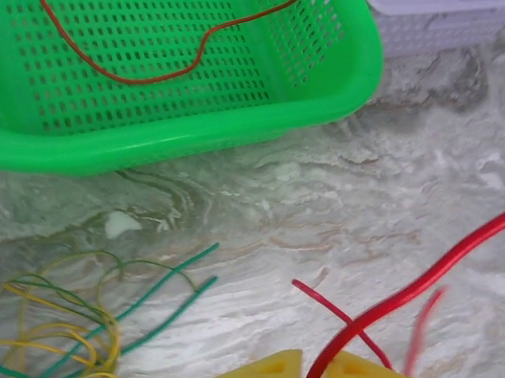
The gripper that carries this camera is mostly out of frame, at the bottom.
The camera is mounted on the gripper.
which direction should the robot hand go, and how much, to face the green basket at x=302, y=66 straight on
0.7 centimetres left, 6.1 centimetres up.

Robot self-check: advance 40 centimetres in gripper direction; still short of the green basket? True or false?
False.

